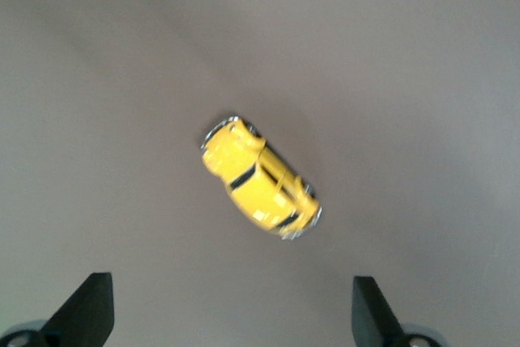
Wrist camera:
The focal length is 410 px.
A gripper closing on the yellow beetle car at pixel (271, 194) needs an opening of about 4.9 cm.
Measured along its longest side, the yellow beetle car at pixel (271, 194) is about 11.4 cm.
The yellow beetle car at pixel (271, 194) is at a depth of 30.7 cm.
